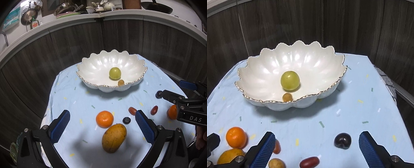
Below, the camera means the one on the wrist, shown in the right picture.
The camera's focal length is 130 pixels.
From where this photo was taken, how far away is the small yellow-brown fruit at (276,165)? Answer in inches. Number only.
6.2

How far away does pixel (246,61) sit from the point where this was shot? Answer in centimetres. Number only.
47.7

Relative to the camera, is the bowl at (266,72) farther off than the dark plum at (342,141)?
Yes

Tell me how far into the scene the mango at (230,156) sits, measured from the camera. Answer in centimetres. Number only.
15.3

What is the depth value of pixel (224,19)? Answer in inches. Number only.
16.1

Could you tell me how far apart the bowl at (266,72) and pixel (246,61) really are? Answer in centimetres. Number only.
17.4

